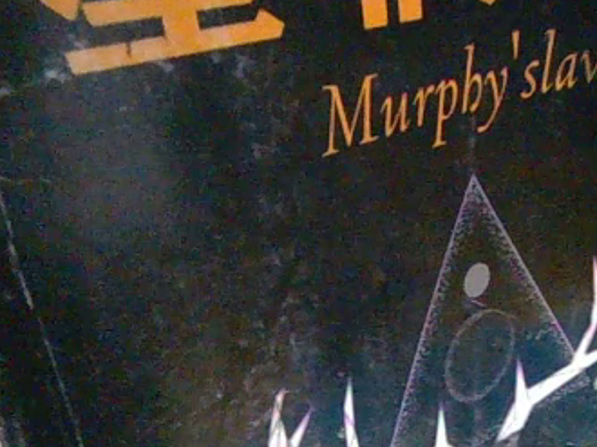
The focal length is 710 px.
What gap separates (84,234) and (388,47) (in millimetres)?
43

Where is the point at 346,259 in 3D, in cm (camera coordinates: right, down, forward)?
(0.6, 0.5, 9.3)

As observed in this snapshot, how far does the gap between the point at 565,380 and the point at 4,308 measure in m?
0.097

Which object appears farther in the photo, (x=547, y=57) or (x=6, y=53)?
(x=547, y=57)

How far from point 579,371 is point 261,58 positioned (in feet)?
0.283

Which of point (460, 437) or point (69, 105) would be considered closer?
point (69, 105)

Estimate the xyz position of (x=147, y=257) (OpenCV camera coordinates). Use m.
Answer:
(-0.016, 0.004, 0.078)

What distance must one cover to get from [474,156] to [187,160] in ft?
0.144

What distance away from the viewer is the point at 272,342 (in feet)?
0.295

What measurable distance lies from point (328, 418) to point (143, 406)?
28mm

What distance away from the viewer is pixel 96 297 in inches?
3.00

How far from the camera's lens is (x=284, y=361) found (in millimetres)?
92

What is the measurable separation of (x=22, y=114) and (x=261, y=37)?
2.6 centimetres

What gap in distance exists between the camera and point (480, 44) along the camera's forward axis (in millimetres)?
96

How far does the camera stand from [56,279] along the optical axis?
74mm

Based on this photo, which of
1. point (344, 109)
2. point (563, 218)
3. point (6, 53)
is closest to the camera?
point (6, 53)

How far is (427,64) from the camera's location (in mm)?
93

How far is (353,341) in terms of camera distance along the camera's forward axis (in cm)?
9.7

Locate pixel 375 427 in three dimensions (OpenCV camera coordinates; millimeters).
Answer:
(12, 31, 104)

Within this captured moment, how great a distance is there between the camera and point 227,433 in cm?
8.9

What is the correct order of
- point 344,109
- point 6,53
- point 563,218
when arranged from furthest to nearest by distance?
point 563,218 → point 344,109 → point 6,53

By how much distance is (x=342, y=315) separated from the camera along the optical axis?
3.75 inches
